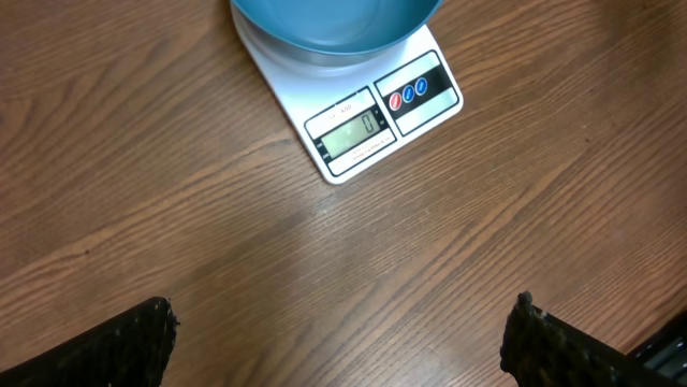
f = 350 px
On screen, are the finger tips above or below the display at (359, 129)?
Below.
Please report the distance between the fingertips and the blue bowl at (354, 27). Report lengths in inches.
11.0
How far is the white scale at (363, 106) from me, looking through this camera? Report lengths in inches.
12.1
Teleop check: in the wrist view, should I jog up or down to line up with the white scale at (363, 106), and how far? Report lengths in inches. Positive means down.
-0.2
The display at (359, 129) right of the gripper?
Yes.
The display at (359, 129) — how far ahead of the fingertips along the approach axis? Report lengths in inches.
9.1
